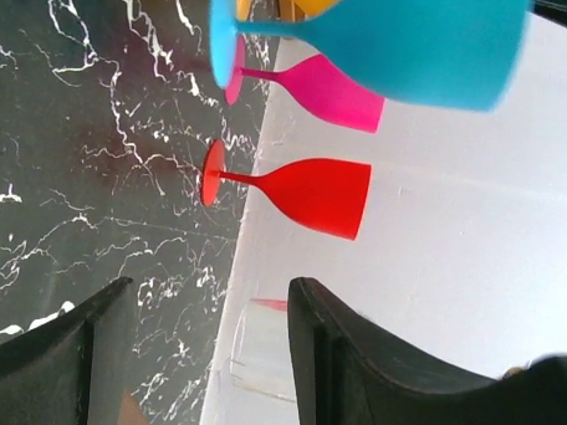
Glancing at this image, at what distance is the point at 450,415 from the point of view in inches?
1.93

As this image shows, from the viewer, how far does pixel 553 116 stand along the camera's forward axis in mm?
782

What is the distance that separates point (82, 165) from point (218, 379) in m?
0.59

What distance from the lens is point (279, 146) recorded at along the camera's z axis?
0.80 metres

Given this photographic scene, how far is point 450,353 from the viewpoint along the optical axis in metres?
0.77

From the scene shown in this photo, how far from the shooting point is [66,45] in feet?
0.75

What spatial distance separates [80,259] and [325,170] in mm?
282

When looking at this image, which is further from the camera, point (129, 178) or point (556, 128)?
point (556, 128)

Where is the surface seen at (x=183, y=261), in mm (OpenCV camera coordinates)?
(-104, 51, 498)

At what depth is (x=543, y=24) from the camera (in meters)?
0.79

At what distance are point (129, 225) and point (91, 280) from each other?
57 mm

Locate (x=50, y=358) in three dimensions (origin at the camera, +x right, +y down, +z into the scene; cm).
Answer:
(-3.9, 2.5, 7.9)

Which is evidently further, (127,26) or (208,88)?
(208,88)

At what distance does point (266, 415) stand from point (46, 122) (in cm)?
66.5

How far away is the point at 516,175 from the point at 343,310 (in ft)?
2.48

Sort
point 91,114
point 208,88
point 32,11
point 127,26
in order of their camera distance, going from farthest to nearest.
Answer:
point 208,88
point 127,26
point 91,114
point 32,11

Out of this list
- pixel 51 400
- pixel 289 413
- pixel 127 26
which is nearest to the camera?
pixel 51 400

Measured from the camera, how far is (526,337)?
75.8 cm

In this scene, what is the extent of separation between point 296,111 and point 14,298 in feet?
2.08

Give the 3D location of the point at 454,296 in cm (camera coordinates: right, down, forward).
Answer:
(26.2, 13.0, 77.3)

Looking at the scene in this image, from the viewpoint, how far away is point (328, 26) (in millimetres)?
294

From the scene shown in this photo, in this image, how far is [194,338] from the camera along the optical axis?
60.9cm
